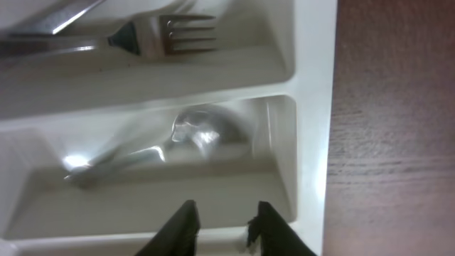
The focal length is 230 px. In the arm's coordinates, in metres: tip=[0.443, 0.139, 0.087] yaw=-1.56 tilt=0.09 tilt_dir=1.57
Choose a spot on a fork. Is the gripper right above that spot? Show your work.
Fork: pixel (151, 36)
Where the gripper would land: (236, 124)
Error right in the image ≈ -0.055 m
Error up in the image ≈ 0.063 m
Image right, in the arm's axes = (cos(yaw), sin(yaw)) = (cos(-1.56), sin(-1.56)) = (0.011, -1.000)
Image up, in the arm's axes = (-sin(yaw), cos(yaw)) = (1.000, 0.011)
Move = error right × image right + error up × image up = -0.055 × (0.011, -1.000) + 0.063 × (1.000, 0.011) = (0.062, 0.056) m
Target = tip + move = (0.443, 0.139) + (0.062, 0.056) = (0.505, 0.195) m
Distance to move = √(0.062² + 0.056²) = 0.084 m
Lined up (within 0.02 m)? 0.084 ≥ 0.02, so no
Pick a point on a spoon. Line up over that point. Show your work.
Spoon: pixel (206, 129)
Where the gripper would land: (236, 124)
Error right in the image ≈ -0.023 m
Error up in the image ≈ -0.005 m
Image right, in the arm's axes = (cos(yaw), sin(yaw)) = (cos(-1.56), sin(-1.56)) = (0.011, -1.000)
Image up, in the arm's axes = (-sin(yaw), cos(yaw)) = (1.000, 0.011)
Move = error right × image right + error up × image up = -0.023 × (0.011, -1.000) + (-0.005) × (1.000, 0.011) = (-0.005, 0.023) m
Target = tip + move = (0.443, 0.139) + (-0.005, 0.023) = (0.438, 0.162) m
Distance to move = √((-0.005)² + 0.023²) = 0.024 m
Lined up already (within 0.02 m)? 0.024 ≥ 0.02, so no
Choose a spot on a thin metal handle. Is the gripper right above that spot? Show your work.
Thin metal handle: pixel (55, 20)
Where the gripper would land: (236, 124)
Error right in the image ≈ -0.117 m
Error up in the image ≈ 0.072 m
Image right, in the arm's axes = (cos(yaw), sin(yaw)) = (cos(-1.56), sin(-1.56)) = (0.011, -1.000)
Image up, in the arm's axes = (-sin(yaw), cos(yaw)) = (1.000, 0.011)
Move = error right × image right + error up × image up = -0.117 × (0.011, -1.000) + 0.072 × (1.000, 0.011) = (0.071, 0.118) m
Target = tip + move = (0.443, 0.139) + (0.071, 0.118) = (0.514, 0.257) m
Distance to move = √(0.071² + 0.118²) = 0.138 m
Lined up (within 0.02 m)? 0.138 ≥ 0.02, so no
